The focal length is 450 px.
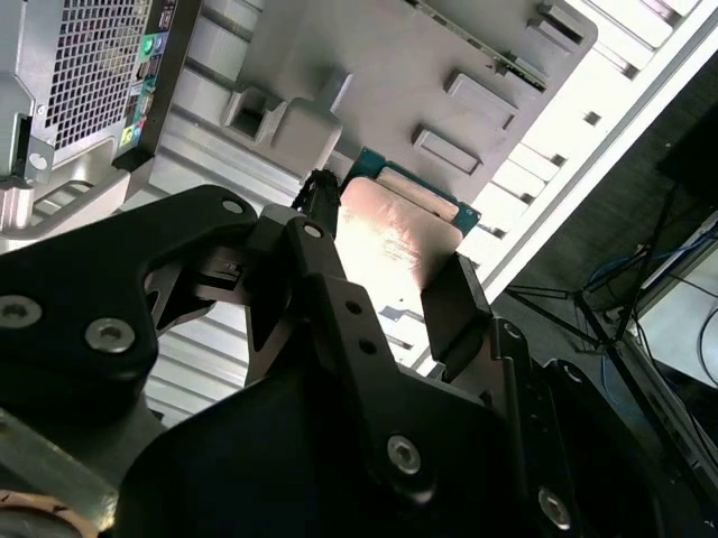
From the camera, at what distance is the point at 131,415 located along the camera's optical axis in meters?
0.07

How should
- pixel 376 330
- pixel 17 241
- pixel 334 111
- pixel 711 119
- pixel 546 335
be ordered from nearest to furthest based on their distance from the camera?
pixel 376 330
pixel 17 241
pixel 334 111
pixel 711 119
pixel 546 335

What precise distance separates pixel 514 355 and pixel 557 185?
0.31 meters

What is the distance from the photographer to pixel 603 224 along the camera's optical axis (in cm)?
130.2

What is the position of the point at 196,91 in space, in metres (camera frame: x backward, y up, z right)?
(-0.354, 0.140, -0.129)

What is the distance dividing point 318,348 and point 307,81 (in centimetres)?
30.2

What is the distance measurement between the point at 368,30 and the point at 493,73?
97mm

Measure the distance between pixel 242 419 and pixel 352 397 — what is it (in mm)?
17

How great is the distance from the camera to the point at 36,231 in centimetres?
24.6

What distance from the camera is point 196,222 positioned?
9.7 centimetres

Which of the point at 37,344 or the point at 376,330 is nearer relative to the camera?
the point at 37,344

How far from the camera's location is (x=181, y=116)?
36.5cm

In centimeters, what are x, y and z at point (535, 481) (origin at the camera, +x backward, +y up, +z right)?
(-7.3, -3.6, 2.9)

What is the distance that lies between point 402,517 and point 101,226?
7.2 centimetres

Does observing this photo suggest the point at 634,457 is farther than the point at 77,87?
No

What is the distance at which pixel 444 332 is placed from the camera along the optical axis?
142mm

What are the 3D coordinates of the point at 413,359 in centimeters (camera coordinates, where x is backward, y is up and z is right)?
(-49.1, -10.4, 6.2)

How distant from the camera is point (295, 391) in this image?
7.4 cm

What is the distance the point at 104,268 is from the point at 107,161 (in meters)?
0.29

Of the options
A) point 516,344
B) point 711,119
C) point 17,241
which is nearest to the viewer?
point 516,344

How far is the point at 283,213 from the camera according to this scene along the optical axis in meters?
0.12

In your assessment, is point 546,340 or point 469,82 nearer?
point 469,82

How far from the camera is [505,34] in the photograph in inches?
12.39
